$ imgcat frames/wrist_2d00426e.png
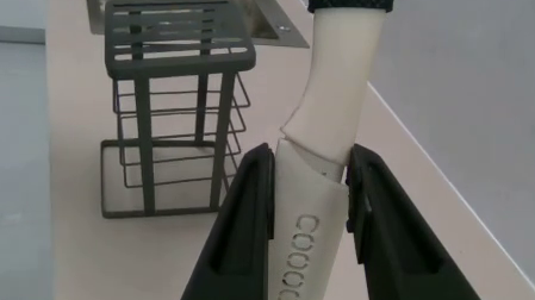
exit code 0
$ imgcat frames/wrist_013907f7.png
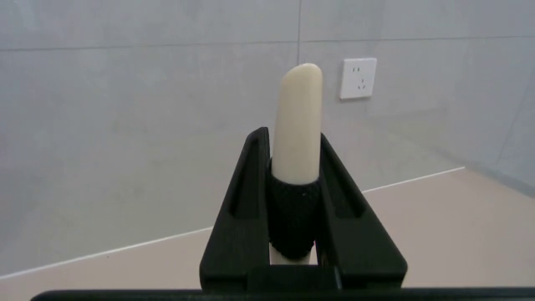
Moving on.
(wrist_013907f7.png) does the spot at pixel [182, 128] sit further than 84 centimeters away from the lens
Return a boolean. False
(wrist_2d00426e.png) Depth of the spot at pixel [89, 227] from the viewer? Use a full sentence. The depth of the spot at pixel [89, 227] is 41.4 centimeters.
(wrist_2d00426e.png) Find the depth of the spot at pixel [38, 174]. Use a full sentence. The depth of the spot at pixel [38, 174] is 130.3 centimeters.
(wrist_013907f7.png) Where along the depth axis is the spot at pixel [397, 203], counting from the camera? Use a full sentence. The camera depth at the spot at pixel [397, 203] is 72.8 centimeters.
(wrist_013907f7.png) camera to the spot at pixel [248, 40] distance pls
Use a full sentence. From where the picture was taken, the spot at pixel [248, 40] is about 50.8 centimeters away.
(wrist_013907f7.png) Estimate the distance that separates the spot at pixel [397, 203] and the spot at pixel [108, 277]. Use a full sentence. The spot at pixel [108, 277] lies at a distance from the spot at pixel [397, 203] of about 68.9 centimeters.
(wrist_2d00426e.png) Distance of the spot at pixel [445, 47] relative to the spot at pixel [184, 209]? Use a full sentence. distance from the spot at pixel [184, 209] to the spot at pixel [445, 47] is roughly 46.8 centimeters
